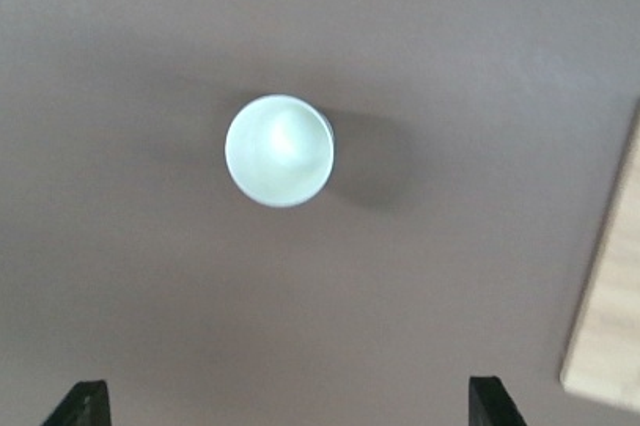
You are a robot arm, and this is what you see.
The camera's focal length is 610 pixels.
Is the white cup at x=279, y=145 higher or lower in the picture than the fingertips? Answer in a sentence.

The white cup at x=279, y=145 is higher in the picture.

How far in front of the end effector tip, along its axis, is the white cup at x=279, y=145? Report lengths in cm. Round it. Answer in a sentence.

Counting only the direction the gripper points, the white cup at x=279, y=145 is ahead of the jaw tips by 30 centimetres.

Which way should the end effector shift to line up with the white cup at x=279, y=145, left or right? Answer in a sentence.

To reach the white cup at x=279, y=145, the hand has to go left.

